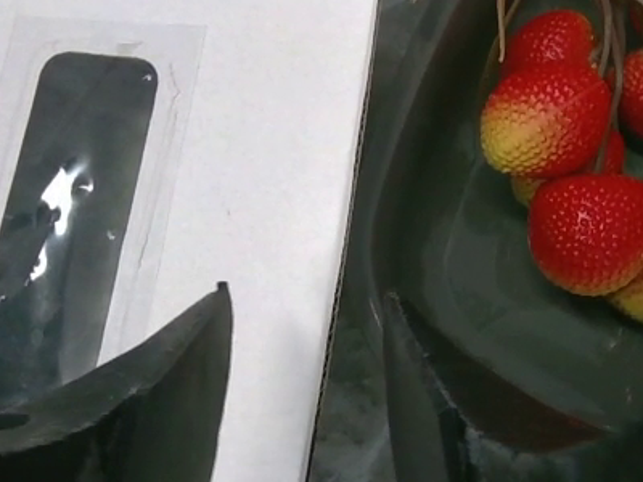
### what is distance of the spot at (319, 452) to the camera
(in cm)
Around 24.6cm.

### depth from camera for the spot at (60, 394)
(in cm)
About 8.8cm.

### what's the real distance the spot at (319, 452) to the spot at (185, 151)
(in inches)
I'd say 4.9in.

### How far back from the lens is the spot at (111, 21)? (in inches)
About 8.8in from the camera.

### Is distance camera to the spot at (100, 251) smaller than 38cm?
Yes.

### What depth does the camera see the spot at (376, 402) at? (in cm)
Around 24.6cm.

